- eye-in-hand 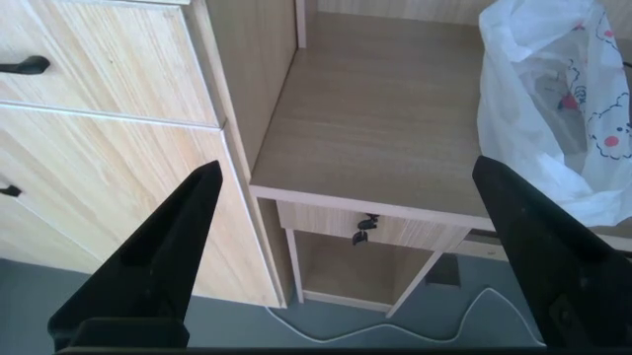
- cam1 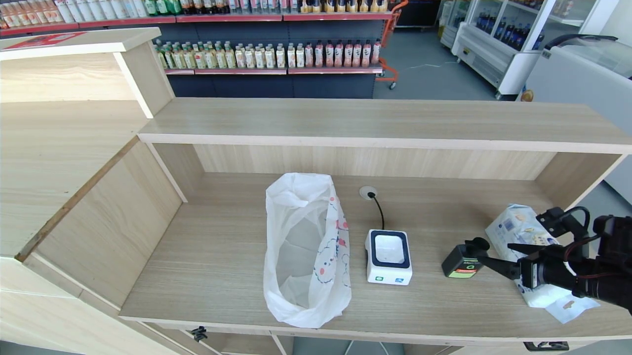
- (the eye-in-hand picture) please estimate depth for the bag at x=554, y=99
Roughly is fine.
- around 49 cm
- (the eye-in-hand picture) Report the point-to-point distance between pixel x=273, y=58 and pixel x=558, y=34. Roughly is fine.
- around 45 cm
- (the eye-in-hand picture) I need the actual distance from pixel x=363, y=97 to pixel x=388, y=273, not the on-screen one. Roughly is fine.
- around 58 cm
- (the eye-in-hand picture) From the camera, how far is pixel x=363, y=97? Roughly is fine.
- around 54 cm
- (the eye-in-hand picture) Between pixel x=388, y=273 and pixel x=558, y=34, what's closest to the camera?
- pixel x=558, y=34
